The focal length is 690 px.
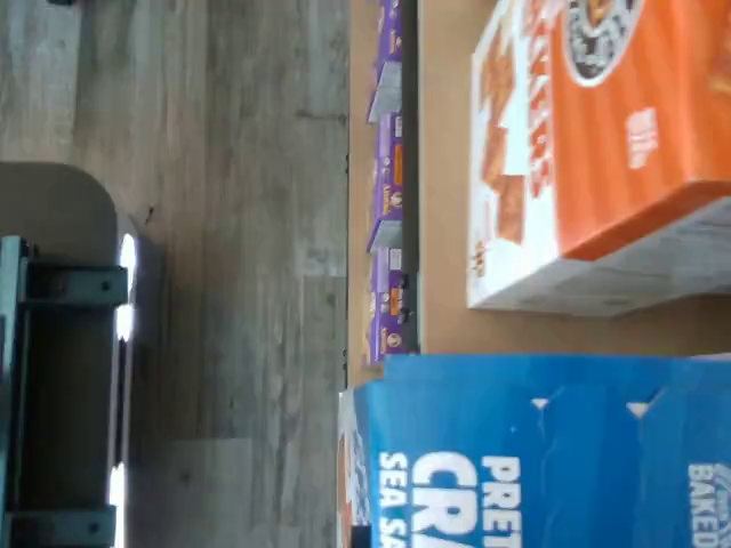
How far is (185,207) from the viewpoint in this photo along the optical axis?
1063 mm

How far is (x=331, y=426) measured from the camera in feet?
3.376

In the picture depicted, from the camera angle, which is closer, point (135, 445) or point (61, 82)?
point (135, 445)

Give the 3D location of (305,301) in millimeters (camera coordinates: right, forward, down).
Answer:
(-107, 1058, 24)

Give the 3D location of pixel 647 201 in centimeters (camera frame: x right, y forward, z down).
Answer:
(6.4, 16.4, -2.0)

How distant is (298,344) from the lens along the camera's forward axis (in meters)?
1.046

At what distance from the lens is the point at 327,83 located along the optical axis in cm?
111.9

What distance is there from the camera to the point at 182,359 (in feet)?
3.364

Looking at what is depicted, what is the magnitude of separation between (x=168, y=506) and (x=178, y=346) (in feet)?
0.747

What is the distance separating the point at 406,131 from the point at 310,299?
2.183 ft

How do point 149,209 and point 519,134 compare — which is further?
point 149,209

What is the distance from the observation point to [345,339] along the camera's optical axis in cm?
105.4

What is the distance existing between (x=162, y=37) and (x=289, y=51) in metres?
0.201

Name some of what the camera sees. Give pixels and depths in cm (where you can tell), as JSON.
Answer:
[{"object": "orange box", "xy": [594, 148], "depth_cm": 19.4}, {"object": "blue box", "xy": [537, 451]}]

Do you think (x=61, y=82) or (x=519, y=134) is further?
(x=61, y=82)

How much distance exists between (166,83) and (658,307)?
939mm

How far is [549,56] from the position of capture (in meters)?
0.233

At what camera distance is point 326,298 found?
3.482 ft
